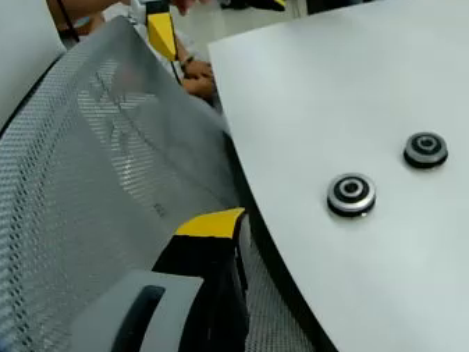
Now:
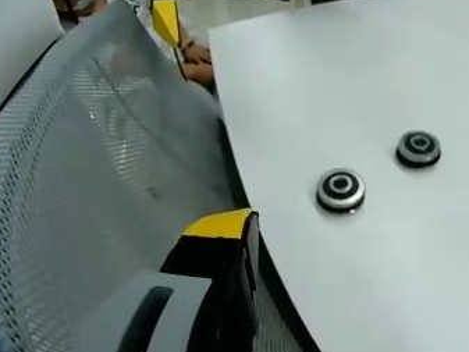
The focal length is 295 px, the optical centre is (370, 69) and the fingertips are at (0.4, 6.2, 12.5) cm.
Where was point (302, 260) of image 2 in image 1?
[316, 266]
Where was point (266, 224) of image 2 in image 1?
[279, 232]
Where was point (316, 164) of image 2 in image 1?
[324, 171]
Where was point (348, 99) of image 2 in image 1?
[352, 105]
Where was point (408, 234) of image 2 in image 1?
[419, 235]
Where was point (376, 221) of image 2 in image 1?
[387, 224]
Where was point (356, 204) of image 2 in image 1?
[367, 208]
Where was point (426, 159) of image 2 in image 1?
[433, 159]
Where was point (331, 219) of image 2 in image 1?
[343, 223]
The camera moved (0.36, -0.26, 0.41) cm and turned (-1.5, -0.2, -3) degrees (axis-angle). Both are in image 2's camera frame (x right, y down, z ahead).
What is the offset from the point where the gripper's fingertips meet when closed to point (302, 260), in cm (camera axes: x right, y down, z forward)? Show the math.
Same point in image 1: (316, 266)
Lens distortion: too large to triangulate
Depth by eye ≈ 19.0 cm
Right of the camera ≈ -5.3 cm
Down from the camera ≈ 14.9 cm
Offset = (right, down, depth) - fingertips = (-5.3, 14.9, 19.0) - (0.4, 6.2, 12.5) = (-5.7, 8.7, 6.5) cm
Would closing now pinch that exact spot? no
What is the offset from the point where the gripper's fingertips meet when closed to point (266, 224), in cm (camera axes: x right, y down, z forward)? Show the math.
Same point in image 1: (279, 232)
Lens distortion: too large to triangulate
Depth by eye ≈ 21.6 cm
Right of the camera ≈ -8.9 cm
Down from the camera ≈ 13.3 cm
Offset = (right, down, depth) - fingertips = (-8.9, 13.3, 21.6) - (0.4, 6.2, 12.5) = (-9.3, 7.1, 9.1) cm
Would closing now pinch that exact spot? no
